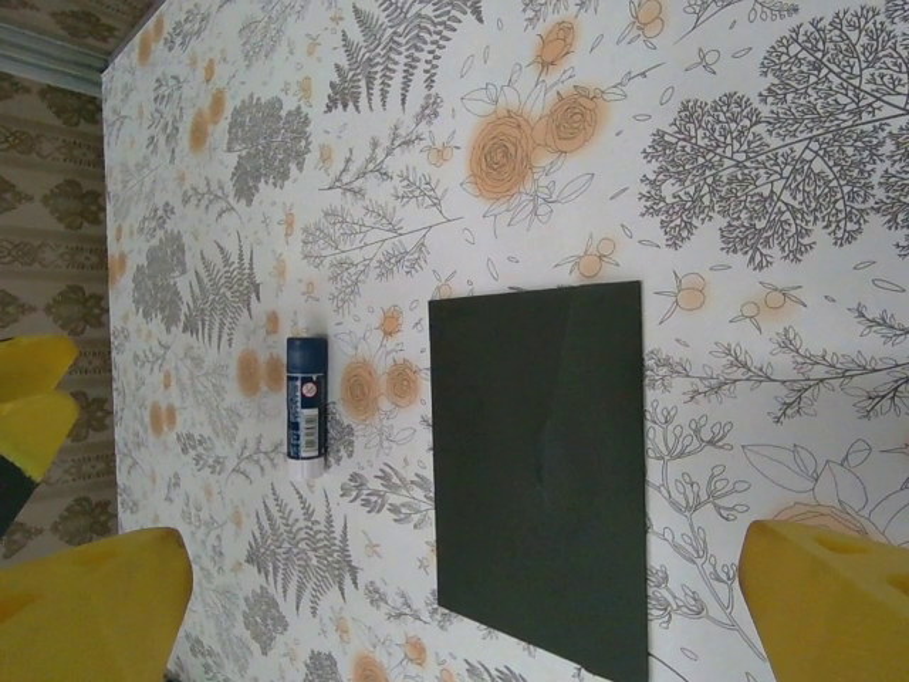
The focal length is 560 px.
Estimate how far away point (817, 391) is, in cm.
19.3
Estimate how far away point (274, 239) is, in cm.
42.9
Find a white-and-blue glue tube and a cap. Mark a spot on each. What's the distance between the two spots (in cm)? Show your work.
White-and-blue glue tube: at (307, 354), depth ≈ 37.3 cm
Cap: at (304, 469), depth ≈ 38.2 cm
Offset in the image plane ≈ 8.0 cm
Depth offset = 38.2 - 37.3 = 0.9 cm
Distance = sqrt(offset in the image plane^2 + depth offset^2) = sqrt(8.0^2 + 0.9^2) = 8.1 cm
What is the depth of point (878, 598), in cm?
6.5
